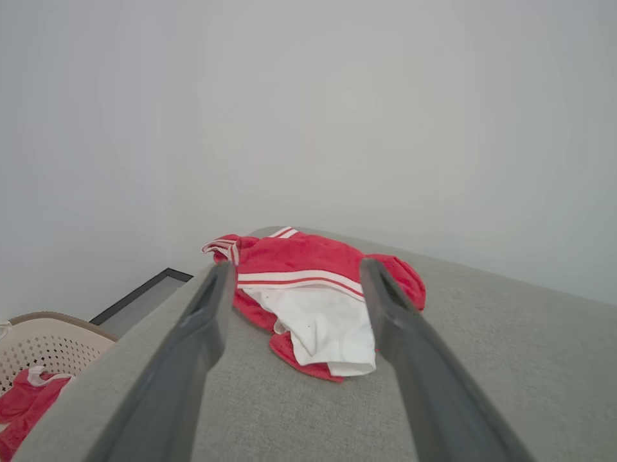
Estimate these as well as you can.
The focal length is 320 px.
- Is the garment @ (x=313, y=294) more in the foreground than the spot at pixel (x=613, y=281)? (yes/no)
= yes
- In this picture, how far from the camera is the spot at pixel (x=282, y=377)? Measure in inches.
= 10.8
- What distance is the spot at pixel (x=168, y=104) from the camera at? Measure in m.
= 0.721
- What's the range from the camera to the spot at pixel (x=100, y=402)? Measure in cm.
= 25.1
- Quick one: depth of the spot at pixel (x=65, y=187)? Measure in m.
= 0.581
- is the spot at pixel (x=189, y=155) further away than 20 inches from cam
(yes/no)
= yes
